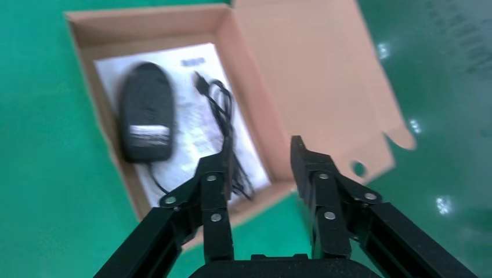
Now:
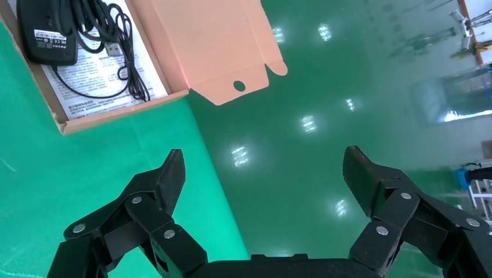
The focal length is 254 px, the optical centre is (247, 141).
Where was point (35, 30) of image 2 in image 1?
[131, 126]
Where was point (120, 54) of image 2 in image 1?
[218, 137]
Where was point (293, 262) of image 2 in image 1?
on the gripper
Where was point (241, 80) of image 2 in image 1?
[359, 160]
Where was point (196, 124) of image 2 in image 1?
[300, 215]
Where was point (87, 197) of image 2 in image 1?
out of view
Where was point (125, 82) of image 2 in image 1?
hidden
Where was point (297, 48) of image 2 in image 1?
[403, 97]
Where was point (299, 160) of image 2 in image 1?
hidden
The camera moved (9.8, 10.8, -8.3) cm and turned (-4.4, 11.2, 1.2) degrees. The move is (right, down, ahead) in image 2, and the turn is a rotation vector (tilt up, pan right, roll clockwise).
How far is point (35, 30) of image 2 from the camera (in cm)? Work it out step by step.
Same point in image 1: (131, 126)
Lens distortion: small
Corrected for the turn = (131, 126) rotated by (4.4, -11.2, -1.2) degrees = (62, 107)
Disparity in y = 107 − 30 = 77 px
Pixels from centre = 107 − 141 = -34 px
Depth = (focal length × move down − pixels from centre × move ahead) ÷ disparity = (254 × 10.8 − (-34) × (-8.3)) ÷ 77 = (2743.2 − 282.2) ÷ 77 = 2461 ÷ 77 = 32.0 cm
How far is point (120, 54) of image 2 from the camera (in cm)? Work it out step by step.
Same point in image 1: (218, 137)
Lens distortion: small
Corrected for the turn = (218, 137) rotated by (4.4, -11.2, -1.2) degrees = (165, 118)
Disparity in y = 118 − 54 = 64 px
Pixels from centre = 118 − 141 = -23 px
Depth = (focal length × move down − pixels from centre × move ahead) ÷ disparity = (254 × 10.8 − (-23) × (-8.3)) ÷ 64 = (2743.2 − 190.9) ÷ 64 = 2552.3 ÷ 64 = 39.9 cm
